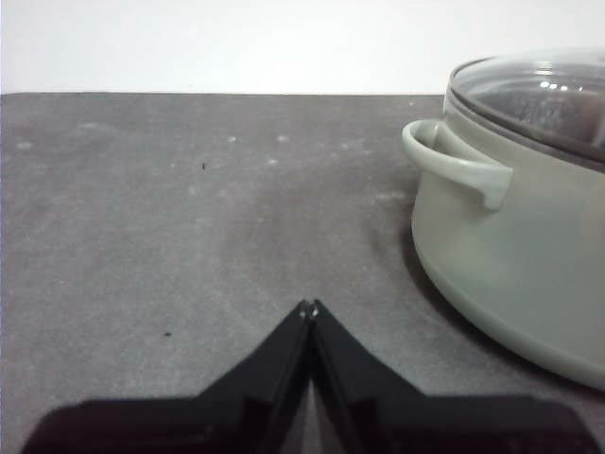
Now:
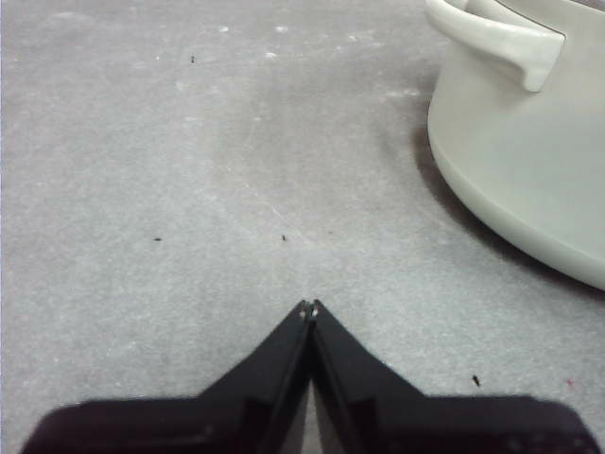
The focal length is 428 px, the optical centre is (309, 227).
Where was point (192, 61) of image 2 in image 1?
[203, 168]
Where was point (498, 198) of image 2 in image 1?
[475, 297]
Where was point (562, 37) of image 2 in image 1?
[512, 170]
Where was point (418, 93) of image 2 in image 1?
[404, 195]
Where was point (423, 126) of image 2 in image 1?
[409, 228]
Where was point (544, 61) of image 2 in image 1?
[499, 188]
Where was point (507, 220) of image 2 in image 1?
[484, 317]
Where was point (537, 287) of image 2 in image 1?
[518, 379]
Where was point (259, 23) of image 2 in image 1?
[263, 133]
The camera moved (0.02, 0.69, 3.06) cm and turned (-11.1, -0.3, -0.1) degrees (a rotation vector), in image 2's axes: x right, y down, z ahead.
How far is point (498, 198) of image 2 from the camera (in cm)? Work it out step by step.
Same point in image 1: (475, 297)
Lens distortion: small
Corrected for the turn = (475, 297) rotated by (11.1, 0.3, 0.1) degrees = (475, 214)
Shift in x = 475 − 498 = -23 px
Pixels from centre = 475 − 309 = 166 px
Depth = (focal length × move right − pixels from centre × move ahead) ÷ shift = (428 × 0.02 − 166 × 3.06) ÷ (-23) = (8.56 − 507.96) ÷ (-23) = -499.4 ÷ (-23) = 21.7 cm
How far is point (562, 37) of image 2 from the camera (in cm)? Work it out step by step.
Same point in image 1: (512, 170)
Lens distortion: small
Corrected for the turn = (512, 170) rotated by (11.1, 0.3, 0.1) degrees = (524, 82)
Shift in y = 82 − 37 = 45 px
Pixels from centre = 82 − 227 = -145 px
Depth = (focal length × move down − pixels from centre × move ahead) ÷ shift = (428 × 0.69 − (-145) × 3.06) ÷ 45 = (295.32 − (-443.7)) ÷ 45 = 739.02 ÷ 45 = 16.4 cm
